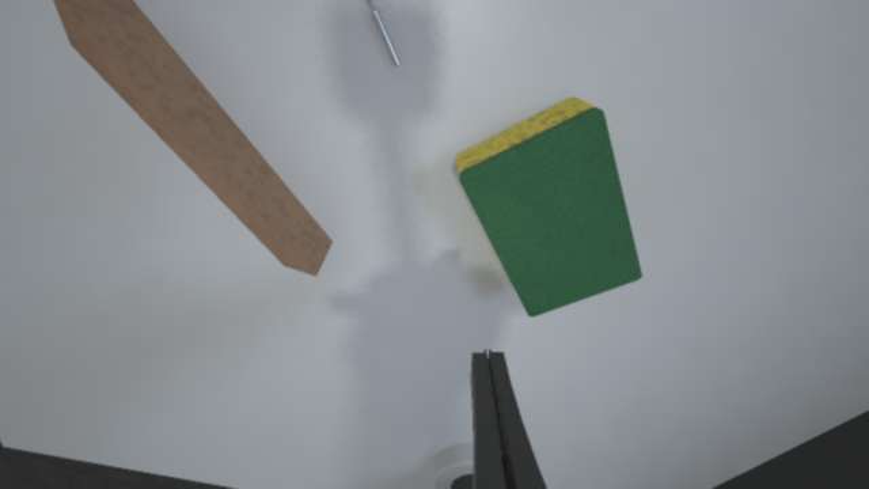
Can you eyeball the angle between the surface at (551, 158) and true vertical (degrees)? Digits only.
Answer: 90
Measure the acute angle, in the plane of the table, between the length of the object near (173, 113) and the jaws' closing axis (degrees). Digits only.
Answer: 63
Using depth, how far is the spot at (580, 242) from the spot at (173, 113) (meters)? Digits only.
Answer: 0.19
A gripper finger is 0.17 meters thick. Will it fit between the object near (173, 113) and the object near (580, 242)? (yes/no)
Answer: No.
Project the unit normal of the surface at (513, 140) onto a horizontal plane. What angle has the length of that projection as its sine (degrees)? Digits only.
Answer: 89
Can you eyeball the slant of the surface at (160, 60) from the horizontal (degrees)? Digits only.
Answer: 90
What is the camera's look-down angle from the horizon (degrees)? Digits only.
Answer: 57
